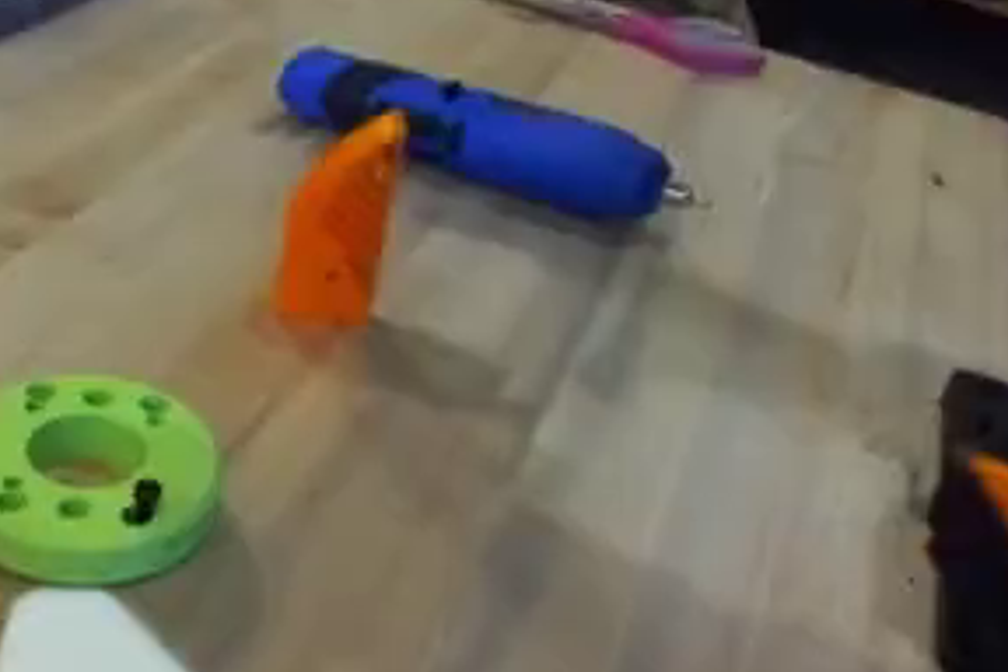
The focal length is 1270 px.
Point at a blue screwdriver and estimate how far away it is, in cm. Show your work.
Position in the image: (558, 159)
Edges: (282, 83), (690, 197)
Apparent size = √((690 − 282)² + (197 − 83)²) = 424 px
Real size ≈ 22.8 cm
Distance = focal length × real size ÷ apparent size = 1270 × 22.8 ÷ 424 = 68.3 cm
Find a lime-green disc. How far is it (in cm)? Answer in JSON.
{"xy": [85, 456], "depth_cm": 43.1}
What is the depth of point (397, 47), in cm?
78.9
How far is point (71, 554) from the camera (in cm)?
38.0
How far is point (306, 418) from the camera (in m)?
0.48
